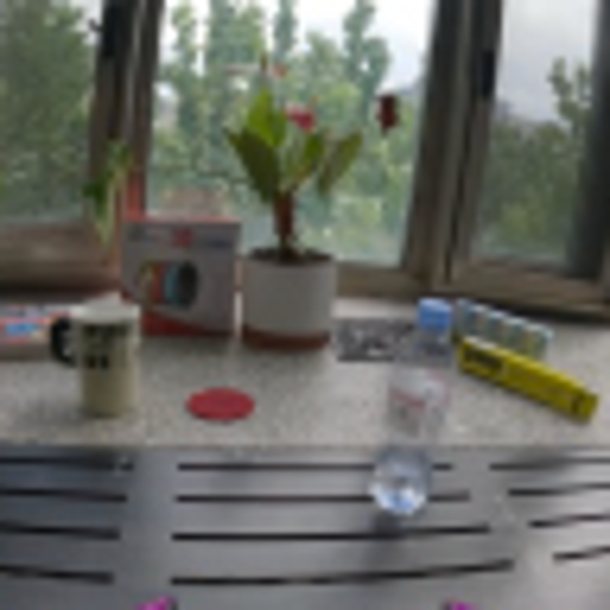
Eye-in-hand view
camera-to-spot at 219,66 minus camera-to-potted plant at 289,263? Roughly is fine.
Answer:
~21 centimetres
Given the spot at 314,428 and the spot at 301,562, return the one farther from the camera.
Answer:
The spot at 314,428
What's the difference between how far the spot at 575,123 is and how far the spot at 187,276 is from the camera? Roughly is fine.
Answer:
~36 centimetres
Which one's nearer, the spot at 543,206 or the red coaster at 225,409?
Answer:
The red coaster at 225,409
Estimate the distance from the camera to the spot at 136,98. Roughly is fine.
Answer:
~116 centimetres
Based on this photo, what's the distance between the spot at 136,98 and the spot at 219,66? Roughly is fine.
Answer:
~20 centimetres
